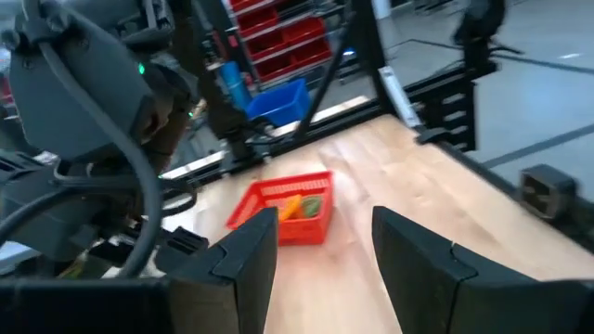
depth from camera for the surface at (415, 154)
Measure in m. Tell me briefly.
It's 0.53 m away.
Next, the distance between the surface at (109, 224) and the surface at (67, 235). Measure in m. Tell me briefly.
Looks like 0.02 m.
I need the actual distance from the surface at (415, 154) to the surface at (101, 89), not the on-screen one. Measure in m. Tell me briefly.
Around 0.49 m.
